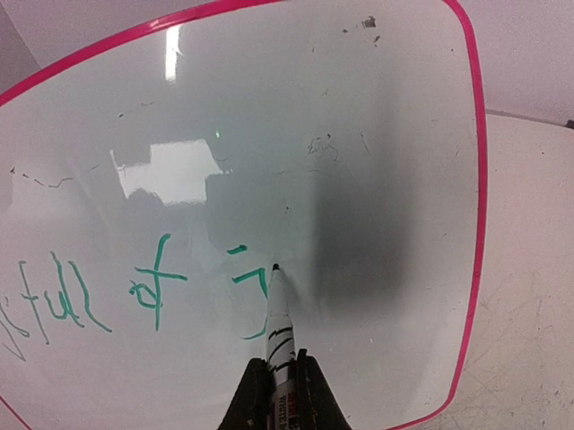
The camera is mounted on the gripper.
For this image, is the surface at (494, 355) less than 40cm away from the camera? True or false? True
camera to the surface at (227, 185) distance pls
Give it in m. 0.135m
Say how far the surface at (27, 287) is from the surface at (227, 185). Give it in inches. 5.9in
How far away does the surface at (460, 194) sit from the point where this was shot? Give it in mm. 141mm
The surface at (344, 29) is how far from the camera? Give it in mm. 113mm
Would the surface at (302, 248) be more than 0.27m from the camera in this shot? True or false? False
